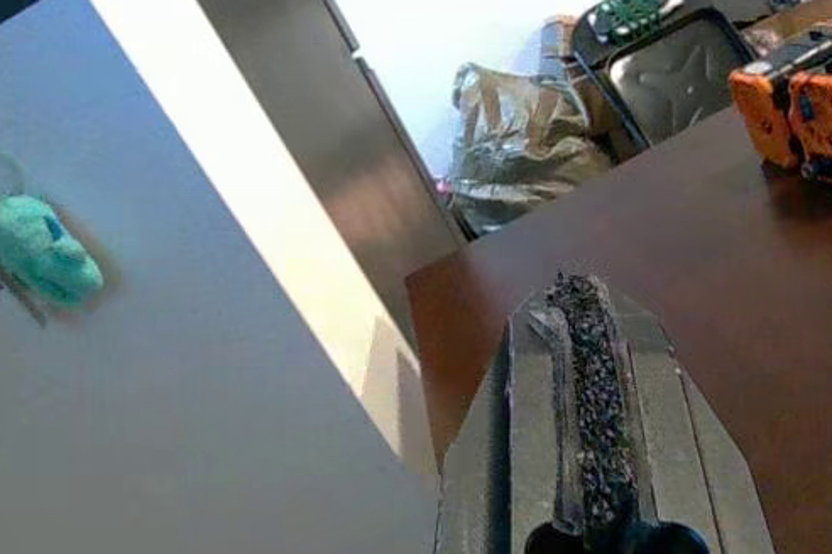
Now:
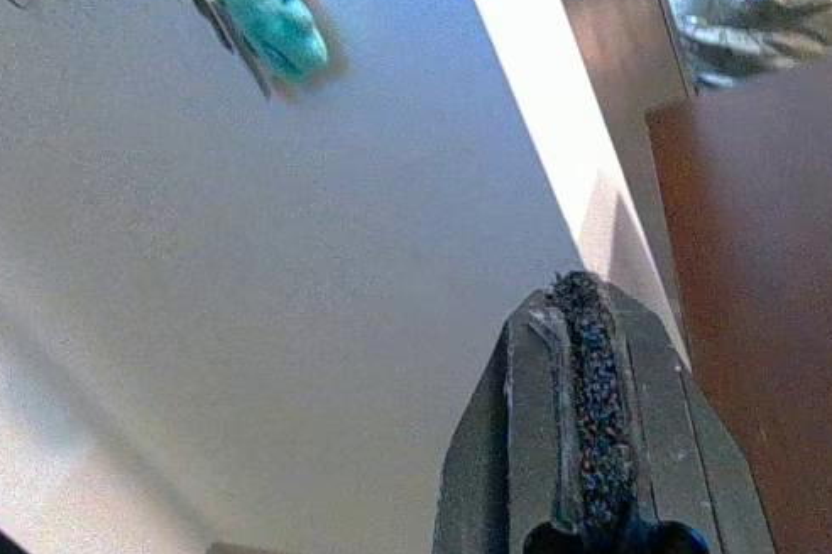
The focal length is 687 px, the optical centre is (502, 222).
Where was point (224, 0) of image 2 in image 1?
out of view
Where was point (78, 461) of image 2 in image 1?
out of view
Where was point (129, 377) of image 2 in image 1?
out of view
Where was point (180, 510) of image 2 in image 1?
out of view
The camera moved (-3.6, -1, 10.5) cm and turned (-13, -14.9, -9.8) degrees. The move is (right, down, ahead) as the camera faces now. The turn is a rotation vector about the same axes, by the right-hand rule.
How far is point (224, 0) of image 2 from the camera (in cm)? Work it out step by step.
Match in image 1: out of view, so can't triangulate
Estimated depth ≈ 47.4 cm
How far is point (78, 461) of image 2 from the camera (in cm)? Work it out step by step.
Match in image 1: out of view, so can't triangulate
Estimated depth ≈ 84.8 cm
